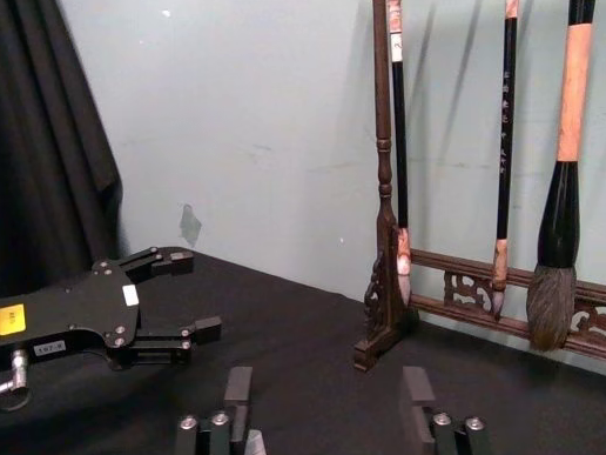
Query: Which object lies further away from the lens, the spot at pixel [59, 66] or the spot at pixel [248, 222]?
A: the spot at pixel [248, 222] B: the spot at pixel [59, 66]
Result: B
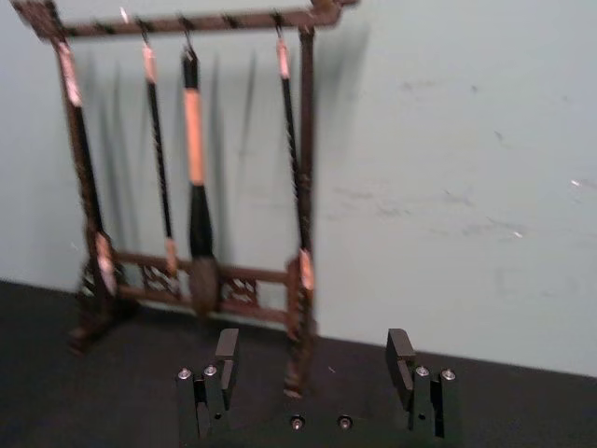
Query: Which object lies further away from the lens, the spot at pixel [348, 373] or the spot at pixel [512, 169]?
A: the spot at pixel [512, 169] B: the spot at pixel [348, 373]
Result: B
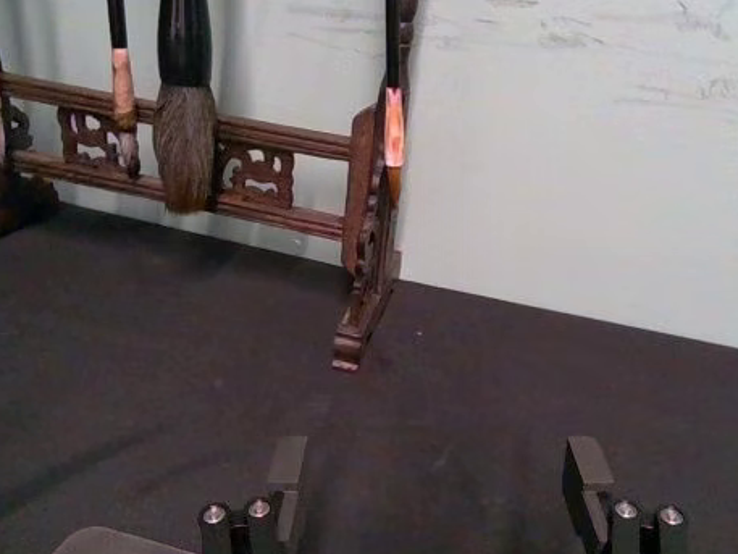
Query: Which object lies further away from the lens, the spot at pixel [548, 97] or the spot at pixel [100, 205]?
A: the spot at pixel [548, 97] B: the spot at pixel [100, 205]
Result: B
